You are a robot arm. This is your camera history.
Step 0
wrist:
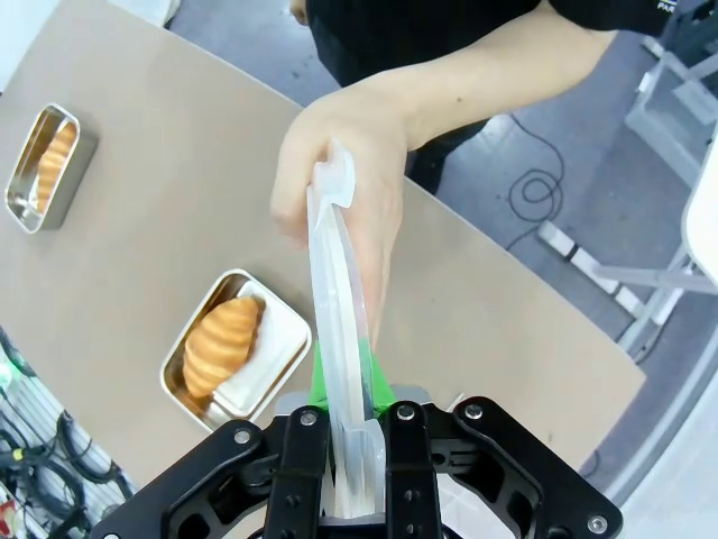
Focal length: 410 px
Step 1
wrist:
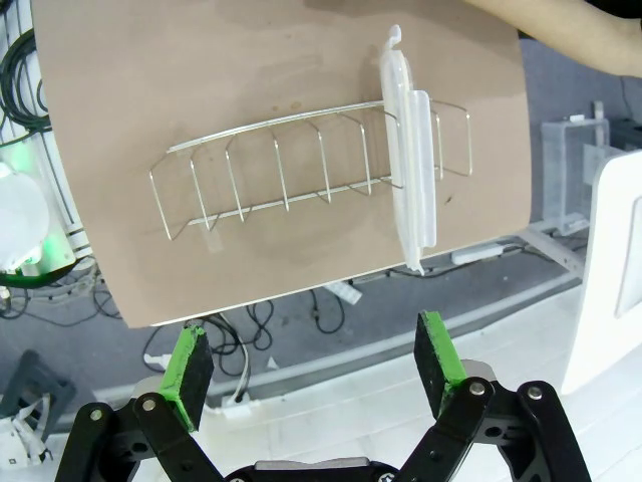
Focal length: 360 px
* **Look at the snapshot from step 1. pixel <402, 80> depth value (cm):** 27
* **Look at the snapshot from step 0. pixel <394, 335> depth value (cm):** 47
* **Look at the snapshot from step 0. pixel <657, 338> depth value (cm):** 134
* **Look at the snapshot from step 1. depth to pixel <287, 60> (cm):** 37
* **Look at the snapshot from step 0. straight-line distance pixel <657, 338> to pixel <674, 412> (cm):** 37
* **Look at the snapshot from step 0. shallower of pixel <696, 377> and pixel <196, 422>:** pixel <196, 422>
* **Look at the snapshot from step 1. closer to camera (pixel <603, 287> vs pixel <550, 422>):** pixel <550, 422>
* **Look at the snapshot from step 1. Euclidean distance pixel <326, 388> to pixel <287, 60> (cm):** 169
